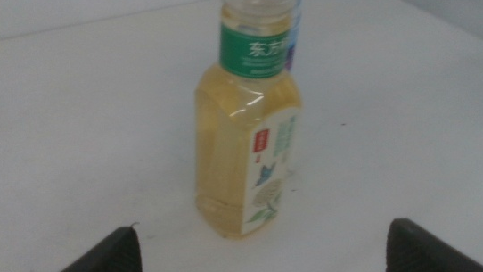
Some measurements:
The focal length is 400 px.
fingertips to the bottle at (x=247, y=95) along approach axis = 5 inches
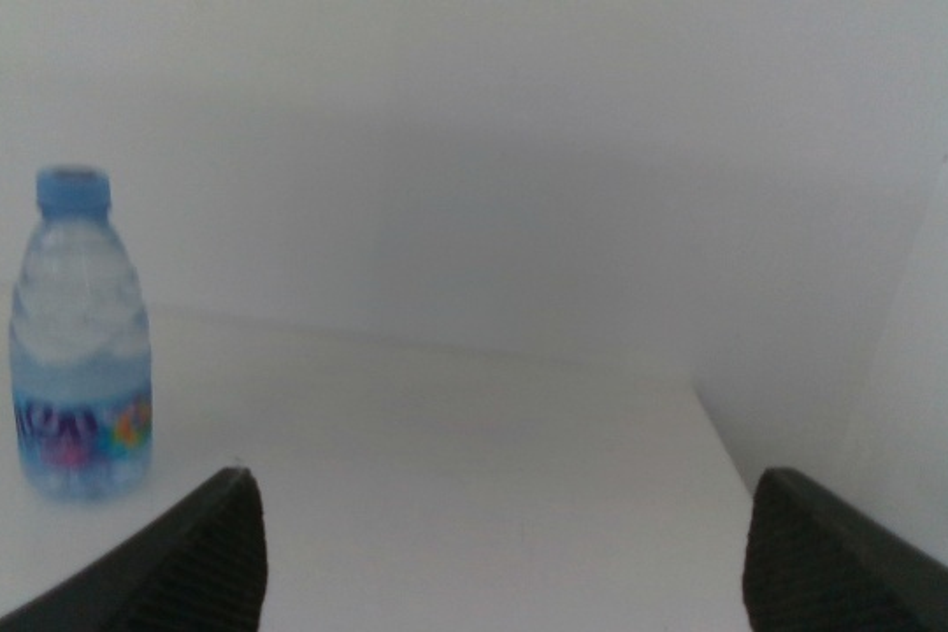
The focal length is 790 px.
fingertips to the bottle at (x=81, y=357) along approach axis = 10 inches
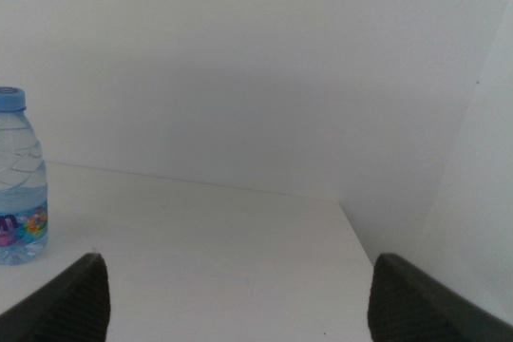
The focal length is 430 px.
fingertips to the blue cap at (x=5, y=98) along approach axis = 10 inches
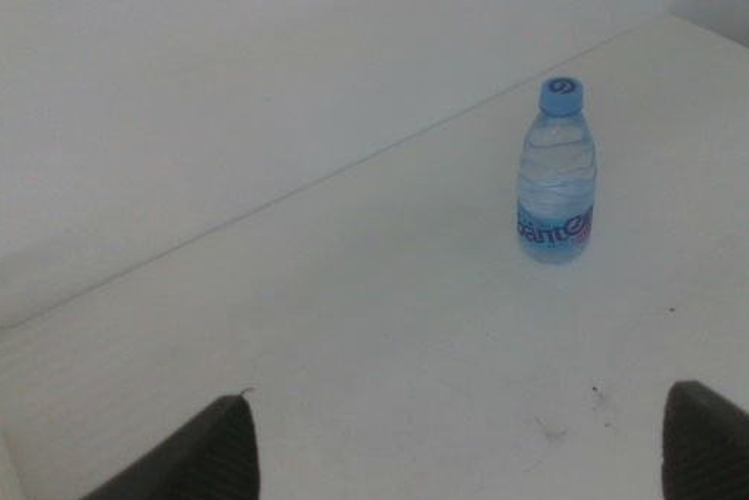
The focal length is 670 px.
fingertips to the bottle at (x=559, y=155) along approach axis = 16 inches
